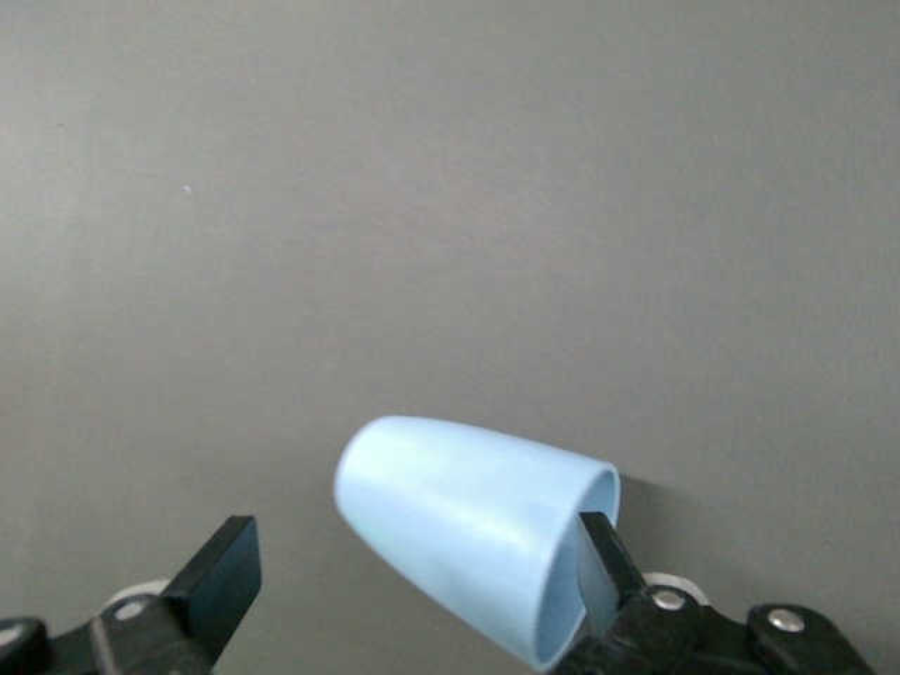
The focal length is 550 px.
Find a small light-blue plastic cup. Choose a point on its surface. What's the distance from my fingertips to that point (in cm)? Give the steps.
Where the fingertips would meet: pixel (420, 549), depth: about 16.4 cm
Small light-blue plastic cup: pixel (470, 509), depth: about 18.7 cm
Ahead = object depth - fingertip depth = 18.7 - 16.4 = 2.3 cm
Right of the fingertips: about 1.6 cm
Down from the fingertips: about -0.5 cm
Total distance = sqrt(ahead^2 + right^2 + down^2) = sqrt(2.3^2 + 1.6^2 + (-0.5)^2) = 2.8 cm
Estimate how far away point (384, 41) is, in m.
0.314
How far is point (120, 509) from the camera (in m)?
0.396
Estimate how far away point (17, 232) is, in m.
0.488
